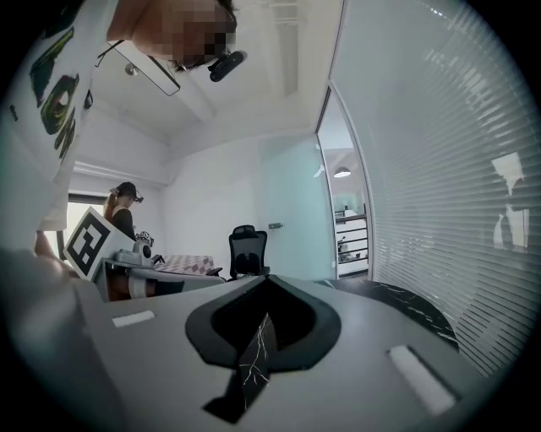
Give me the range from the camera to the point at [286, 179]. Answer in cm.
184.4 cm
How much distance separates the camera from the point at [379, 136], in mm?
569 mm
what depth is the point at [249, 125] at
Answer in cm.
199.1 cm
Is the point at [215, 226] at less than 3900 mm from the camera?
yes
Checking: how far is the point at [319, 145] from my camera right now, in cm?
180.8 cm
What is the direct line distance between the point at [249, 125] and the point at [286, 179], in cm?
122.7 cm
